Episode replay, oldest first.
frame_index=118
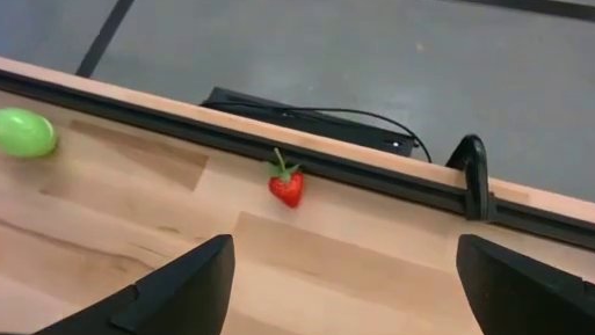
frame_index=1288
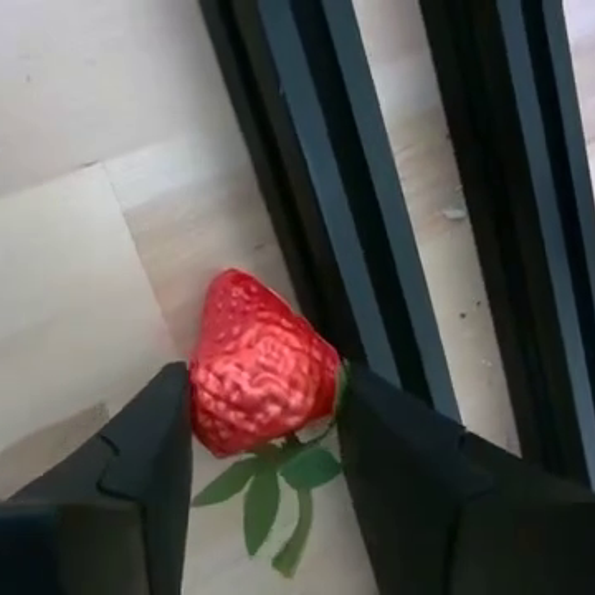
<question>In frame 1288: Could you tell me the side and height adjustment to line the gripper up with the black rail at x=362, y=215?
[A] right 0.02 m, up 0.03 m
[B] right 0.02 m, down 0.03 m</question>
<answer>A</answer>
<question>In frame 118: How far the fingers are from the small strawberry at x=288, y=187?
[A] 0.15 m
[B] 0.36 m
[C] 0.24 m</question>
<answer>C</answer>
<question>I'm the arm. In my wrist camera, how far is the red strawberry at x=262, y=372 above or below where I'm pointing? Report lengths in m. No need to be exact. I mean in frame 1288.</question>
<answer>up 0.01 m</answer>
